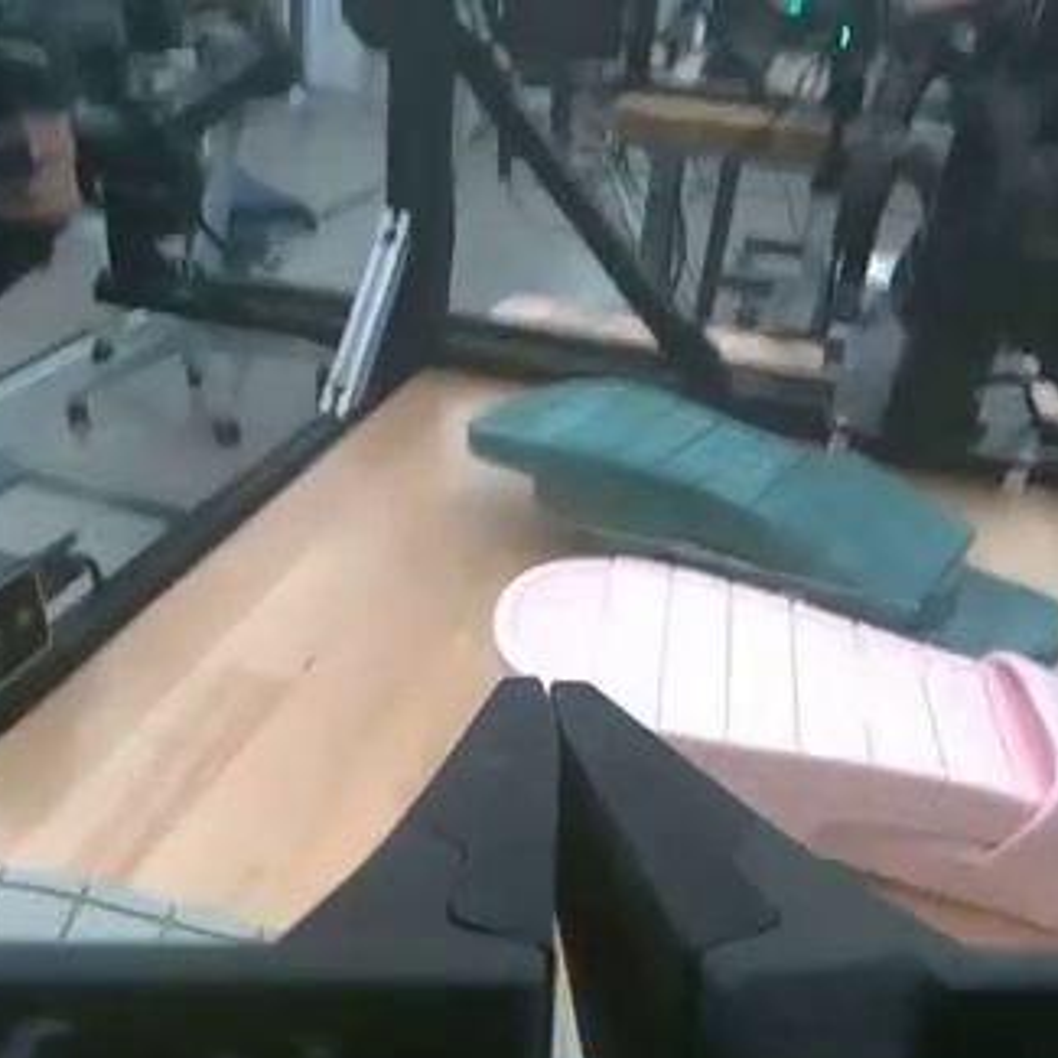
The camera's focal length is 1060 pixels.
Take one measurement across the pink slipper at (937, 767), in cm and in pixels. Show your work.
Physical size ≈ 8.9 cm
Edges: (903, 879), (971, 658)
Apparent size = sqrt((971 - 903)^2 + (879 - 658)^2) = 231 px
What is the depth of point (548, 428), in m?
0.560
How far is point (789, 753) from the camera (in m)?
0.358
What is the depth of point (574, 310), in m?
0.830
